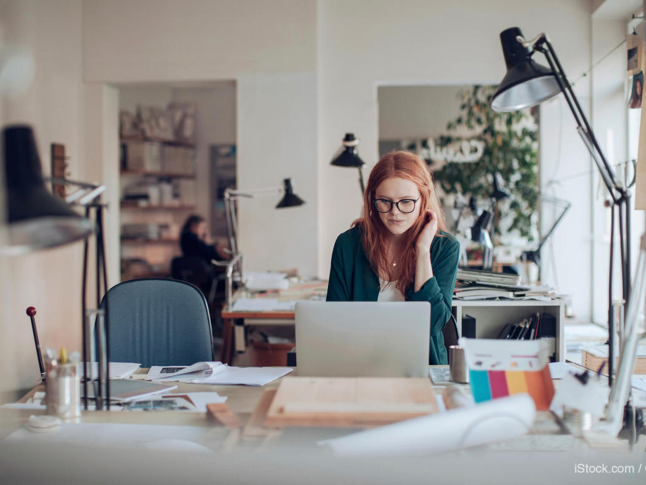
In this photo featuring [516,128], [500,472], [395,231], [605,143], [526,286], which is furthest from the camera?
[516,128]

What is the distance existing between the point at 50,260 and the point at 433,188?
3.05m

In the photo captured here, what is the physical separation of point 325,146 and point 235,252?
1470mm

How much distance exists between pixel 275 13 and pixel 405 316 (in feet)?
12.4

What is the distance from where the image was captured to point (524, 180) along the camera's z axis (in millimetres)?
5260

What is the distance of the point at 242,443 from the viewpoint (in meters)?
1.23

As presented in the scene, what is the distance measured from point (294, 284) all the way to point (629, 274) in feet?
8.61

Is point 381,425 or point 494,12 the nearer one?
point 381,425

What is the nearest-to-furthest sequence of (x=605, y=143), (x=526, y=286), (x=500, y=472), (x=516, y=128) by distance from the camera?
(x=500, y=472)
(x=526, y=286)
(x=605, y=143)
(x=516, y=128)

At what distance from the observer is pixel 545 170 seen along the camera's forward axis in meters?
4.93

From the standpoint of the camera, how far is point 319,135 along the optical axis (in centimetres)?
473

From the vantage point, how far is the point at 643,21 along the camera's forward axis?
3092mm

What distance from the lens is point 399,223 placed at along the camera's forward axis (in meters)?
2.00

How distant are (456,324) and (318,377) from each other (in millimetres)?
1190

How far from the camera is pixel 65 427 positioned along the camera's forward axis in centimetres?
134

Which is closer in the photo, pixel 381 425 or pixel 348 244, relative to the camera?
pixel 381 425

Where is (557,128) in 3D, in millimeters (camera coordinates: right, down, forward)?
(1943, -939, 4886)

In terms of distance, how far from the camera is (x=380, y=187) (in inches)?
80.8

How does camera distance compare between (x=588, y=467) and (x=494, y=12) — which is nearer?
(x=588, y=467)

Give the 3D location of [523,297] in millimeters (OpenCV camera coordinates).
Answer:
(954, 261, 2810)

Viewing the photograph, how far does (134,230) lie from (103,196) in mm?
1650

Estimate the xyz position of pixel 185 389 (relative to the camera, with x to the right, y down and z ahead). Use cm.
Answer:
(-39, 41, 165)

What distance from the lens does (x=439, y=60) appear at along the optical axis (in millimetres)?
4708
